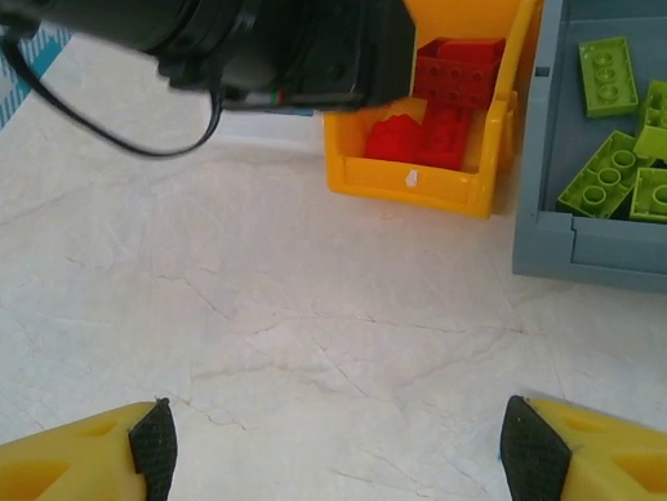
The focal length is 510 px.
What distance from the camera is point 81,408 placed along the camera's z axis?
1.297 feet

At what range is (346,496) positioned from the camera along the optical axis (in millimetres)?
310

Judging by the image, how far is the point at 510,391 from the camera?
1.005 ft

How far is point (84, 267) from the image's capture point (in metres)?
0.46

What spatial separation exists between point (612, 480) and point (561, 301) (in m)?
0.28

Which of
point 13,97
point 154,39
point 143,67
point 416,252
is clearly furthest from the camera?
point 13,97

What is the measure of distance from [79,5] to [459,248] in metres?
0.28

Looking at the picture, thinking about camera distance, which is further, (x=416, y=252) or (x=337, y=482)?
(x=416, y=252)

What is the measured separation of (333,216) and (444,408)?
16.5cm

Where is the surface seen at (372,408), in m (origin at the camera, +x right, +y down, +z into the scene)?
(0.025, 0.101, 0.328)

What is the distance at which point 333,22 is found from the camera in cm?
19.5

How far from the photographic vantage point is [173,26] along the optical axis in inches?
6.22

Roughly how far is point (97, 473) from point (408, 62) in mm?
223

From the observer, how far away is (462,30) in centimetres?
40.4

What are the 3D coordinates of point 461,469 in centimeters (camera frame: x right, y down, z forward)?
(7.4, 12.7, 29.7)

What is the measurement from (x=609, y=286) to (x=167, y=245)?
0.34 meters

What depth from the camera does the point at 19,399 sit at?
1.371 ft

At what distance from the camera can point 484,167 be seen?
0.32 meters

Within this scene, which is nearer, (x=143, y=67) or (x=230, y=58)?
(x=230, y=58)

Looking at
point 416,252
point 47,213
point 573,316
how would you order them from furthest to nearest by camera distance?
point 47,213
point 416,252
point 573,316

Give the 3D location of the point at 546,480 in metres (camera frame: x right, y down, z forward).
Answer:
(0.032, 0.035, 0.077)

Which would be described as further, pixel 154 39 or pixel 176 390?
pixel 176 390

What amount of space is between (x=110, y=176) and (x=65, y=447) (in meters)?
0.48
